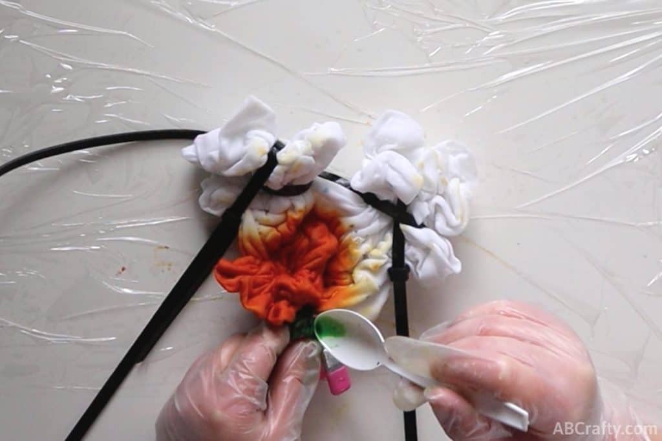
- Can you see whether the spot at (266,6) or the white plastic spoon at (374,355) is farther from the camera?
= spot at (266,6)
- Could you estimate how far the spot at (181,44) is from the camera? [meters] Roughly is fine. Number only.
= 0.63
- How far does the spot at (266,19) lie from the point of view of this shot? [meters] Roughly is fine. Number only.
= 0.64
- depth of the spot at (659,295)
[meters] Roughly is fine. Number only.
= 0.65
